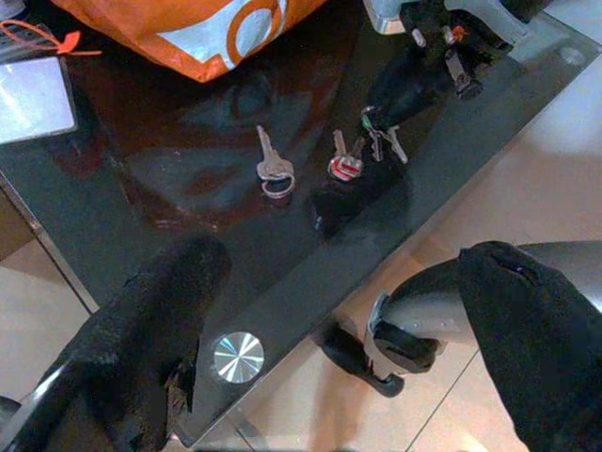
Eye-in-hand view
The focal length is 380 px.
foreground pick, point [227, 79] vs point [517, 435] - Point [517, 435].
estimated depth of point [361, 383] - 79.1 cm.
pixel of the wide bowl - No wide bowl in this image.
